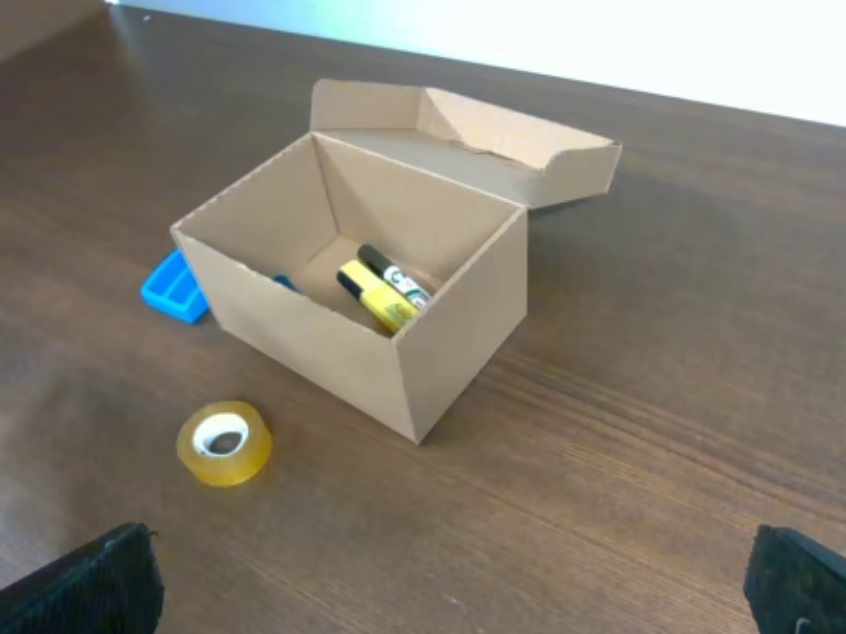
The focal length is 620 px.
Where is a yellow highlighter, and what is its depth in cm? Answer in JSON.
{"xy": [359, 281], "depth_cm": 48.4}
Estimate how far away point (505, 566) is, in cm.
34.5
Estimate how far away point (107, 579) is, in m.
0.081
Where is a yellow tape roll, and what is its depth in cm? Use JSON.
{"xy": [224, 443], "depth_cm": 41.1}
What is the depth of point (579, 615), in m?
0.324
